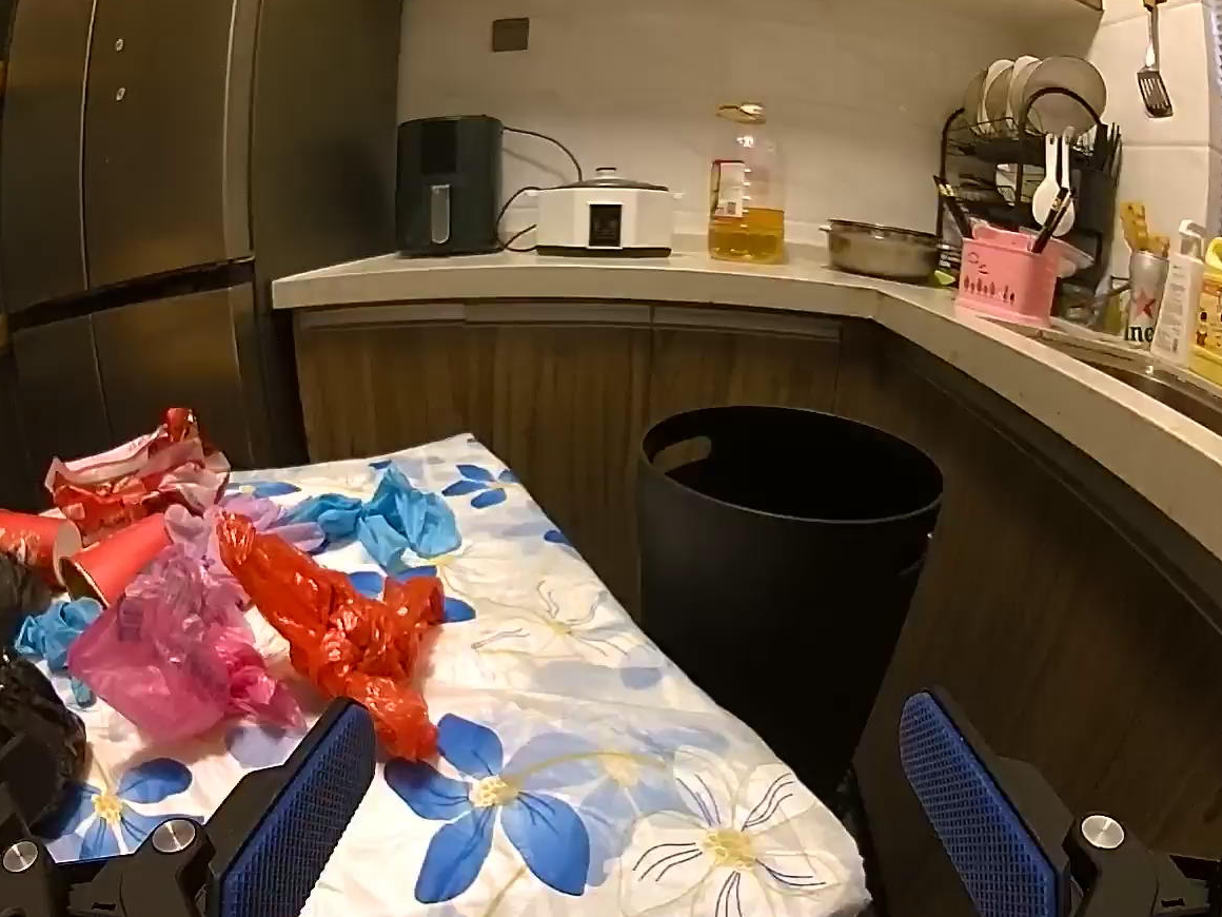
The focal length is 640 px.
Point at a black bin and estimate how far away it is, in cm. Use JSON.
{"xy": [785, 524], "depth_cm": 35.7}
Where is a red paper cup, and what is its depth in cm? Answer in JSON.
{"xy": [106, 567], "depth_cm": 30.0}
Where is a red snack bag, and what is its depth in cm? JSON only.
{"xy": [358, 648], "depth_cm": 28.3}
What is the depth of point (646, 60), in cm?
120.3
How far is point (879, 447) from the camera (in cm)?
51.4
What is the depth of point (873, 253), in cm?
117.0
